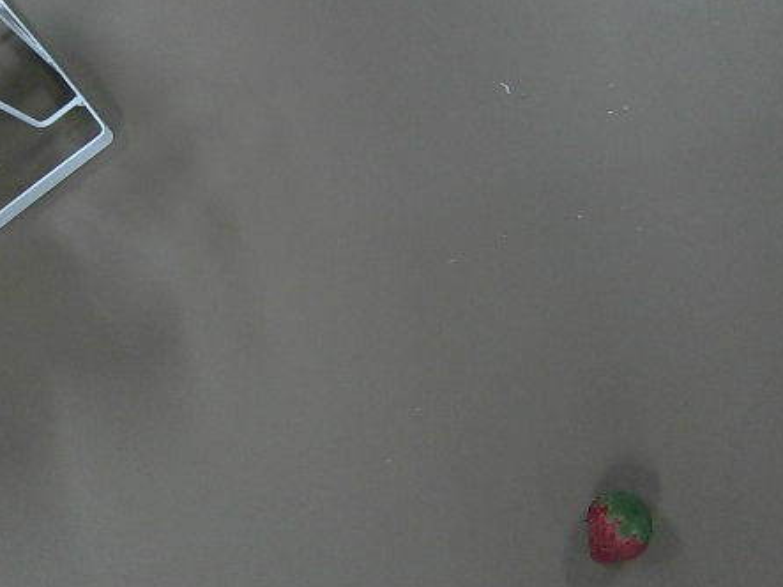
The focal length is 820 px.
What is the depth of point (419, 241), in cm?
45.1
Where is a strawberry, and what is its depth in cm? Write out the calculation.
Location: (619, 520)
Opposite edges: (588, 530), (652, 522)
Apparent span = √((652 − 588)² + (530 − 522)²) = 64 px
True span ≈ 3.0 cm
Depth = focal length × true span ÷ apparent span = 820 × 3.0 ÷ 64 = 38.4 cm
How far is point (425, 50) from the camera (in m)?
0.477
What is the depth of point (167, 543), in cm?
41.5
